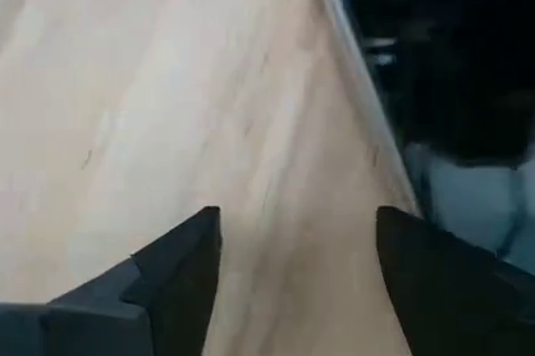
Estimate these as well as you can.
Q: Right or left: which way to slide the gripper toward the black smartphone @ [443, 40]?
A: Right
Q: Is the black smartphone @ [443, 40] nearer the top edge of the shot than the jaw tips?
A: Yes
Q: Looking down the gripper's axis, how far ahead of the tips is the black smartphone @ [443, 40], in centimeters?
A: 3.0 cm
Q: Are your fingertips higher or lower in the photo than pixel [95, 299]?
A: Higher
